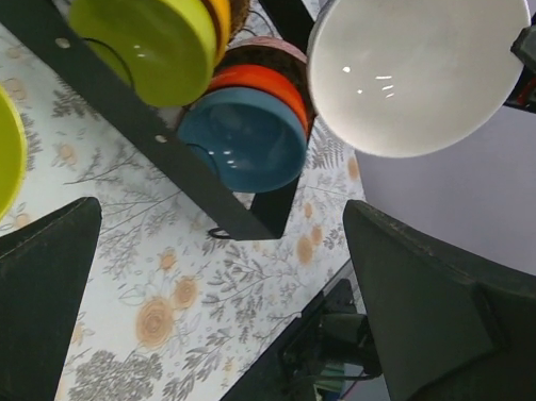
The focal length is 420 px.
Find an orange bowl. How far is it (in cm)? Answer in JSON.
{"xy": [262, 79], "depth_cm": 35.4}
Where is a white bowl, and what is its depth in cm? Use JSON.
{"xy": [415, 66], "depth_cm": 25.4}
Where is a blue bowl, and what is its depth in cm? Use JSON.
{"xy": [241, 130], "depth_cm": 38.6}
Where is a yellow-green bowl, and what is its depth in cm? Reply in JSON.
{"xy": [140, 11], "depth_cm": 29.4}
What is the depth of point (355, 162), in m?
0.723
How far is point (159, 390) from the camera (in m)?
0.351
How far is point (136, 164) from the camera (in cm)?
36.7
